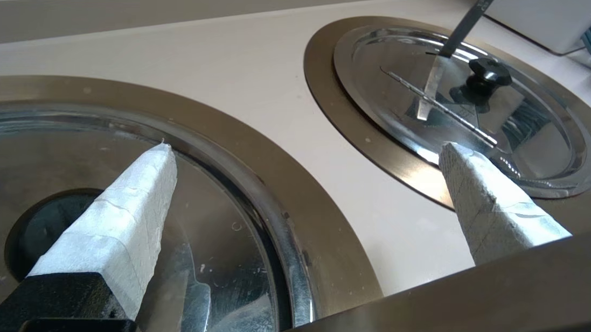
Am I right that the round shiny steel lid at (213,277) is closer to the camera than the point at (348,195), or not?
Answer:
yes
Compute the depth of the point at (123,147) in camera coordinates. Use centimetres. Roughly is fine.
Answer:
19 centimetres
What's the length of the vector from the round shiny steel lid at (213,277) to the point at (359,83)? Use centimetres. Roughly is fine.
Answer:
20 centimetres
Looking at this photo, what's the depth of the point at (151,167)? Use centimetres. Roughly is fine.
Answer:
12 centimetres
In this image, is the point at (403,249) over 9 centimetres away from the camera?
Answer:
yes
